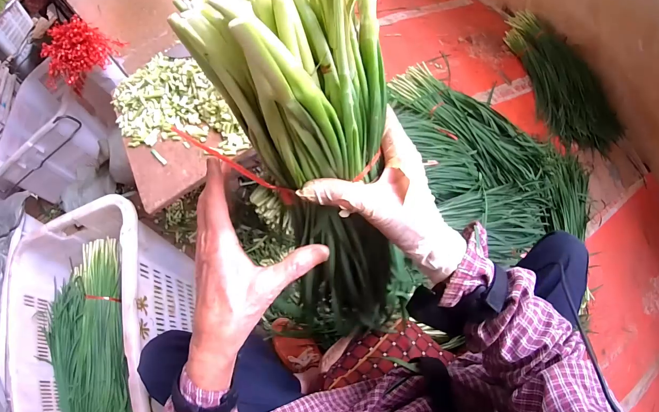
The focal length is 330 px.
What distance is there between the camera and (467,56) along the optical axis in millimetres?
1063

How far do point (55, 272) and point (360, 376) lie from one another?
0.844m

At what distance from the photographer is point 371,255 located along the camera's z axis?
0.329 metres

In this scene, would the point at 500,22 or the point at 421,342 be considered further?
the point at 500,22

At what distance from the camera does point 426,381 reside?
1.351ft

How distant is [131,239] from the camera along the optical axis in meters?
0.506

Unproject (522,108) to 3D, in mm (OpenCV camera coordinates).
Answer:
(685, -346, 964)

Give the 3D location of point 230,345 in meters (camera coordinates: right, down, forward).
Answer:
(-0.074, 0.107, 0.226)

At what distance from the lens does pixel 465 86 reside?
3.242 ft

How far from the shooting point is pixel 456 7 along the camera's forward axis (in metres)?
1.206

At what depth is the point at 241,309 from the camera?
23.1 centimetres

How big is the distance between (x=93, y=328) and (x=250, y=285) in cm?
60.0

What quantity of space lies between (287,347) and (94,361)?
1.490ft

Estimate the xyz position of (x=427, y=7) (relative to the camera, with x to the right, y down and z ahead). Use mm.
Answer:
(463, -876, 1213)

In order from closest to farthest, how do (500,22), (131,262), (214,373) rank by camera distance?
1. (214,373)
2. (131,262)
3. (500,22)

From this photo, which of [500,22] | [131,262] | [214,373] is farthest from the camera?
[500,22]

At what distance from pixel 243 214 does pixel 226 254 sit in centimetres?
62.8

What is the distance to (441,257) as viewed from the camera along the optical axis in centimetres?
25.8

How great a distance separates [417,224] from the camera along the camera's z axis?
25.4 cm

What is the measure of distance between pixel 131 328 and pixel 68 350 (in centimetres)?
37.1

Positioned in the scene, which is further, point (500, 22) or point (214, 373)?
point (500, 22)

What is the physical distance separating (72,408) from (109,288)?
1.081 ft
